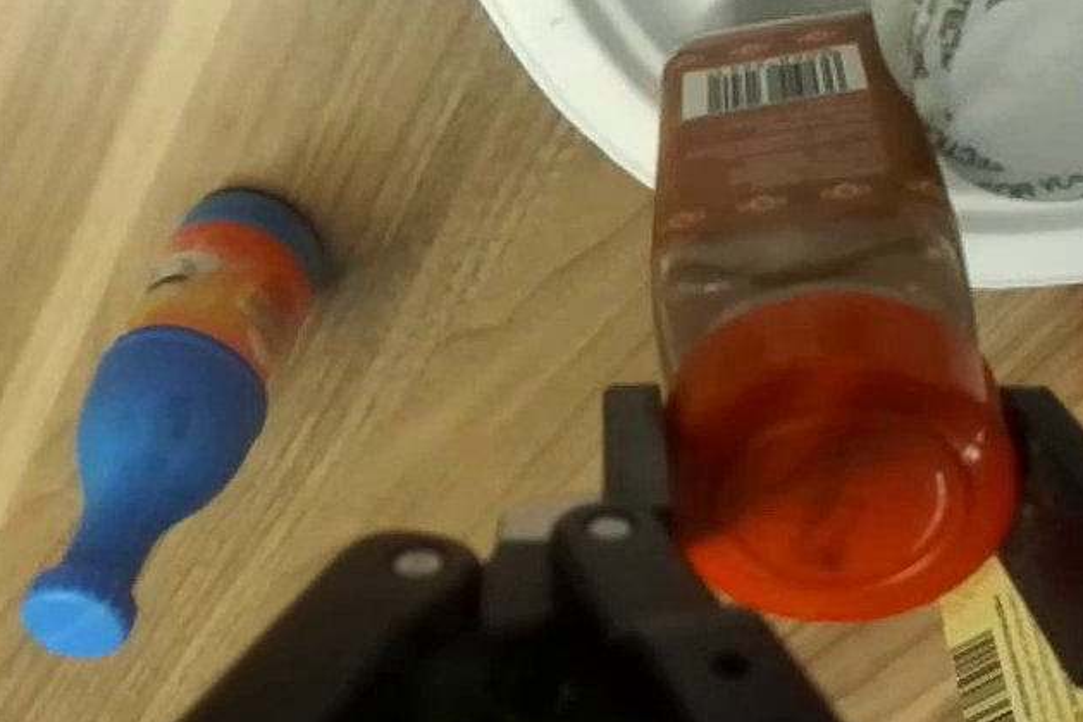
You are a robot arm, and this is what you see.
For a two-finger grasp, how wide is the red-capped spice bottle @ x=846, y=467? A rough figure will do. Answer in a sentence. The red-capped spice bottle @ x=846, y=467 is roughly 0.04 meters across.
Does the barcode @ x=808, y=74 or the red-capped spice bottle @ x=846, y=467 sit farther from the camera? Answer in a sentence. In this photo, of the barcode @ x=808, y=74 and the red-capped spice bottle @ x=846, y=467, the more distant one is the barcode.
